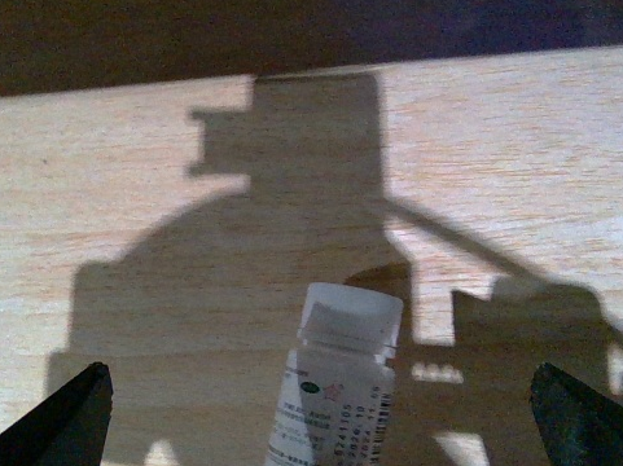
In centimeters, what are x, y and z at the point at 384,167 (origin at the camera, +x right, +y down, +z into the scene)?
(2.2, -2.0, 16.0)

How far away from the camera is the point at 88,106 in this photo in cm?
18.1

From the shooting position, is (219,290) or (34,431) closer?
(34,431)

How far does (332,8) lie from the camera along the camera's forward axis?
0.18 metres

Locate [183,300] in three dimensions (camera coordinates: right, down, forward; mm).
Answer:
(-40, 21, 159)

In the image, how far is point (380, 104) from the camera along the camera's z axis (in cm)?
16.6

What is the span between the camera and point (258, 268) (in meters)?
0.16

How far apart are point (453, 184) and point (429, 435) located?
7.2 cm

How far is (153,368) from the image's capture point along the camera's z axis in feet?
0.51

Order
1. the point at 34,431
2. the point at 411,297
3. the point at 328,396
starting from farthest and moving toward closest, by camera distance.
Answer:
the point at 411,297 → the point at 328,396 → the point at 34,431

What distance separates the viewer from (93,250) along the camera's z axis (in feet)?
0.55

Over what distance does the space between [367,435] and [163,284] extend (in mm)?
80

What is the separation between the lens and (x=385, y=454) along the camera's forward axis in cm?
14.0

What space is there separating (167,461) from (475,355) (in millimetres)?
95

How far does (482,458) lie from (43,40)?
0.672ft

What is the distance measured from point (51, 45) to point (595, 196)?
19.0cm

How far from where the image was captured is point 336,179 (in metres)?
0.16

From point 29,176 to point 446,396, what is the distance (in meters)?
0.16

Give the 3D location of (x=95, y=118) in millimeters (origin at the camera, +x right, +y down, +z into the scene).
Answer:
(-76, -40, 179)

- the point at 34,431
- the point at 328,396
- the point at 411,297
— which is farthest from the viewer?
the point at 411,297

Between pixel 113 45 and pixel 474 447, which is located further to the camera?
pixel 113 45

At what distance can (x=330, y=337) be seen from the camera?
0.408ft

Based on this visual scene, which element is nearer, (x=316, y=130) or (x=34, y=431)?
(x=34, y=431)
